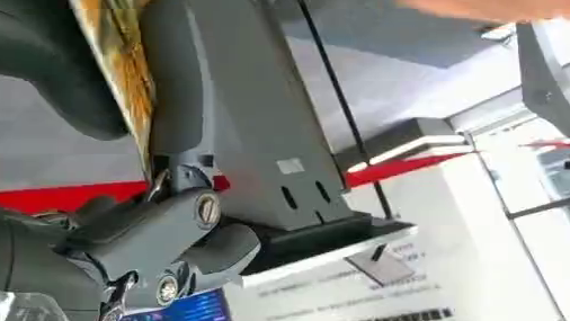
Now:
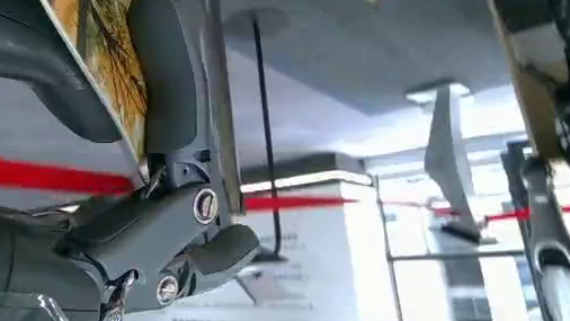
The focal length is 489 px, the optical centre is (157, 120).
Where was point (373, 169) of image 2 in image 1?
[463, 126]
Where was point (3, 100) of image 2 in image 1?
[71, 146]
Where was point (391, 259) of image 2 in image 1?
[511, 216]
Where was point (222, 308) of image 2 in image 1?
[339, 307]
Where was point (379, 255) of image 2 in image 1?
[496, 215]
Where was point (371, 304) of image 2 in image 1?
[503, 270]
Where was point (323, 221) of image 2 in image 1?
[426, 190]
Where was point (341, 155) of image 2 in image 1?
[424, 120]
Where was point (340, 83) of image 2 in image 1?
[405, 42]
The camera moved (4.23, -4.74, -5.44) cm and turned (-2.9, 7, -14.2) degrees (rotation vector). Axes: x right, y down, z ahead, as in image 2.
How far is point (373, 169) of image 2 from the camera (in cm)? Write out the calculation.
In image 1: (463, 126)
Lens distortion: small
Without the rotation = (463, 126) rotated by (2.9, -7, 14.2) degrees = (378, 165)
Parallax in x = 378 - 373 = 5 px, too small to triangulate
Depth by eye ≈ 543.7 cm
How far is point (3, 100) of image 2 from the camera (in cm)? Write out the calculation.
In image 1: (71, 146)
Lens distortion: small
Without the rotation = (71, 146) rotated by (2.9, -7, 14.2) degrees = (8, 92)
Parallax in y = 92 - 100 = -8 px, too small to triangulate
Depth by eye ≈ 296.5 cm
